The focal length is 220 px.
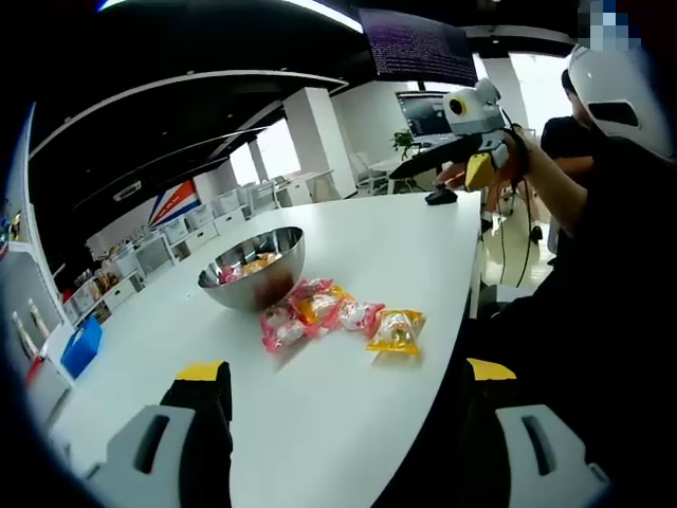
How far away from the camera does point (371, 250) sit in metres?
0.436

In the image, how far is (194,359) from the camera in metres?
0.264

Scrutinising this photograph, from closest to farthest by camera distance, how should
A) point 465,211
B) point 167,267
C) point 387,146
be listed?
point 465,211, point 167,267, point 387,146

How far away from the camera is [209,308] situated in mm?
398

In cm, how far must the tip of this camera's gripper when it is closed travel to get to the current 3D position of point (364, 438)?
9.8

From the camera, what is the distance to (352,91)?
403.0cm

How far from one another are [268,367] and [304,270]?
23.3 cm

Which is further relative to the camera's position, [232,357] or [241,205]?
[241,205]

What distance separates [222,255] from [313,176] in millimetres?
3357

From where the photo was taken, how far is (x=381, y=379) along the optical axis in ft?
0.616

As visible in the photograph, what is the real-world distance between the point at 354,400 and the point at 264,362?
0.418ft

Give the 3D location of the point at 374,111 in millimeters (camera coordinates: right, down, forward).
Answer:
(618, -3174, 4079)

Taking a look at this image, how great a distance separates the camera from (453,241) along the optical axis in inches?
14.90

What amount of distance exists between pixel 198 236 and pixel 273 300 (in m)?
2.290

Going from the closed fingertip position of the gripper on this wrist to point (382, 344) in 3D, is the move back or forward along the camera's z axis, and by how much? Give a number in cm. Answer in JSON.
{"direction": "forward", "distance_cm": 8.3}

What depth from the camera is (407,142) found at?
2.462 meters

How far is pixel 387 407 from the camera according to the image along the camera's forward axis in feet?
0.520

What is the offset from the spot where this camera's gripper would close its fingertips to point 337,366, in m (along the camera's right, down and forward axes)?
(-0.006, 0.064, 0.090)

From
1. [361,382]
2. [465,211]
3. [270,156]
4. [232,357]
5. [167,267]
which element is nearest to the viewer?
[361,382]

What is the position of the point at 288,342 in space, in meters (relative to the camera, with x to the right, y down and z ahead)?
(-0.070, 0.102, 0.250)

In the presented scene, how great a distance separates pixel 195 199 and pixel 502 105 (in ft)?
27.484

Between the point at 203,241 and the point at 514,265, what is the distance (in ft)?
9.699

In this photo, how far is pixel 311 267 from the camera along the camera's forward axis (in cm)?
44.1

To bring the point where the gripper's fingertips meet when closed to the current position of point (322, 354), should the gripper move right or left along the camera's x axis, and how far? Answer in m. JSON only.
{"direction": "left", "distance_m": 0.025}

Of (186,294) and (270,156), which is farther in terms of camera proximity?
(270,156)

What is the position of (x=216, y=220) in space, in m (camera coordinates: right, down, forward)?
(-1.471, -0.418, 2.190)

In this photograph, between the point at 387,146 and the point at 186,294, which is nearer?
the point at 186,294
